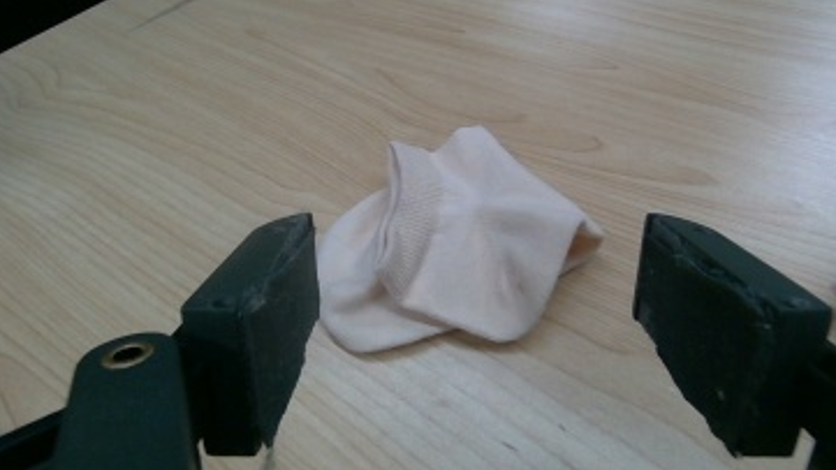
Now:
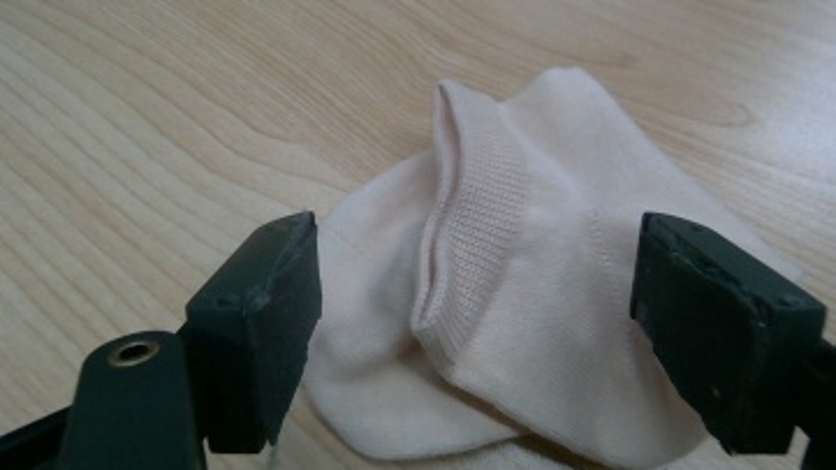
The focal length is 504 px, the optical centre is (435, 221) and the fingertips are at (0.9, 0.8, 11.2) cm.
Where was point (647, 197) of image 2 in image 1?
[512, 193]
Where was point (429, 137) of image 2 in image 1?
[387, 177]
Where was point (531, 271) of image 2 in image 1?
[445, 240]
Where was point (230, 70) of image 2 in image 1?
[263, 152]
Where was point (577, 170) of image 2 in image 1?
[474, 183]
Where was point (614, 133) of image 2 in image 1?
[497, 160]
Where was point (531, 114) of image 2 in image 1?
[450, 157]
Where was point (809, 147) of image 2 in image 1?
[635, 157]
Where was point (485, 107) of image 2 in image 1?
[419, 155]
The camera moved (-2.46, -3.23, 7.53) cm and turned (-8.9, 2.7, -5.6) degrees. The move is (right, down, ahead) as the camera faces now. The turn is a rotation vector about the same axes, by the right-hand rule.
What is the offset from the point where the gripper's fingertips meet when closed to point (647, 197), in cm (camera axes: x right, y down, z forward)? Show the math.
Same point in image 1: (512, 193)
Lens distortion: small
Without the rotation = (512, 193) rotated by (8.9, -2.7, 5.6) degrees = (495, 120)
Shift in x = 495 − 647 = -152 px
Pixels from centre = 495 − 435 = 60 px
Depth = (focal length × move right − pixels from centre × move ahead) / shift = (504 × (-2.46) − 60 × 7.53) / (-152) = (-1239.84 − 451.8) / (-152) = -1691.64 / (-152) = 11.1 cm
Right of the camera = (x − centre x) × depth / focal length = (647 − 435) × 11.1 / 504 = 4.7 cm
Down from the camera = (y − centre y) × depth / focal length = (197 − 221) × 11.1 / 504 = -0.5 cm
Offset = (right, down, depth) − fingertips = (4.7, -0.5, 11.1) − (0.9, 0.8, 11.2) = (3.8, -1.3, -0.1) cm
Between the fingers? maybe
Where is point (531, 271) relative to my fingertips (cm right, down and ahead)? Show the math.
Same point in image 1: (445, 240)
Lens distortion: small
Without the rotation = (445, 240) rotated by (8.9, -2.7, 5.6) degrees = (423, 161)
Shift in y = 161 − 271 = -110 px
Pixels from centre = 161 − 221 = -60 px
Depth = (focal length × move down − pixels from centre × move ahead) / shift = (504 × (-3.23) − (-60) × 7.53) / (-110) = (-1627.92 − (-451.8)) / (-110) = -1176.12 / (-110) = 10.7 cm
Right of the camera = (x − centre x) × depth / focal length = (531 − 435) × 10.7 / 504 = 2.0 cm
Down from the camera = (y − centre y) × depth / focal length = (271 − 221) × 10.7 / 504 = 1.1 cm
Offset = (right, down, depth) − fingertips = (2.0, 1.1, 10.7) − (0.9, 0.8, 11.2) = (1.1, 0.3, -0.5) cm
Between the fingers? yes
